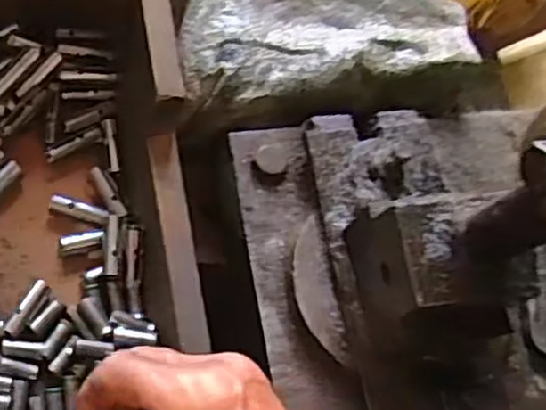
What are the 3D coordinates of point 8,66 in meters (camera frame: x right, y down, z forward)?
(-0.161, -0.087, 0.406)

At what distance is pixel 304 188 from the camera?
0.43 metres

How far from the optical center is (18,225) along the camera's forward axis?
39.7cm

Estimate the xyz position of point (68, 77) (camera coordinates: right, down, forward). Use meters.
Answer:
(-0.128, -0.082, 0.426)

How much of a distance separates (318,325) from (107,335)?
0.12 meters

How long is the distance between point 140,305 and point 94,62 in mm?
158

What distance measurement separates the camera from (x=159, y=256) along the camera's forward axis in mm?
384

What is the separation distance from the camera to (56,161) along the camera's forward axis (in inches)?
16.42

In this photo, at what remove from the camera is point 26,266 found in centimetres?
39.1

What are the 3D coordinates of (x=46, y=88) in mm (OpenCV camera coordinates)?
(-139, -74, 415)

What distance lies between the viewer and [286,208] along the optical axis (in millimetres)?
431

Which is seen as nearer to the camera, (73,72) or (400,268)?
(400,268)

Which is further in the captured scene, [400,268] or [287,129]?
[287,129]

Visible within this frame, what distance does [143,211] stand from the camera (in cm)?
40.4

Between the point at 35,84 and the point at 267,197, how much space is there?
15.8 cm

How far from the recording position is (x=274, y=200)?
43.2 cm

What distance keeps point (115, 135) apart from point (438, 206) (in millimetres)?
190

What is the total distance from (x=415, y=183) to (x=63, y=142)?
0.683 feet

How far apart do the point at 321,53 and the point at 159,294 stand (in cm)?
18.3

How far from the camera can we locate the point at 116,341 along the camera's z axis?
0.38 metres

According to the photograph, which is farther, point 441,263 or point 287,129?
point 287,129
